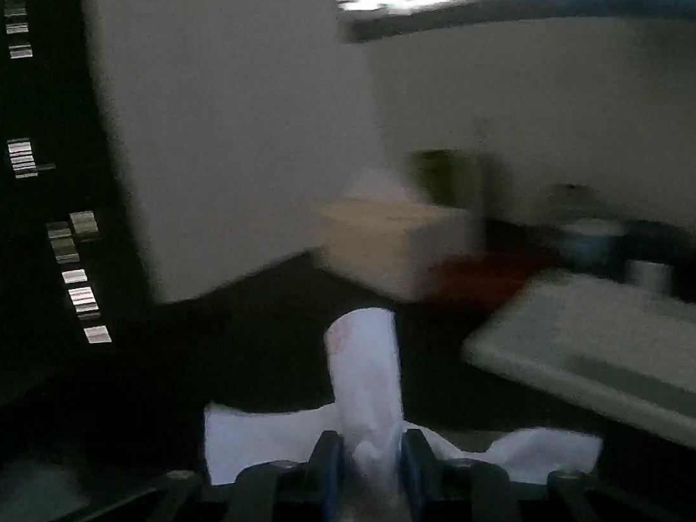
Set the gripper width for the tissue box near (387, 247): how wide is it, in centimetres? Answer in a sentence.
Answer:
For the tissue box near (387, 247), the width is 9.9 centimetres.
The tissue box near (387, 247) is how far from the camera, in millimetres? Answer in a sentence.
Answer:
The distance between the lens and the tissue box near (387, 247) is 457 millimetres.
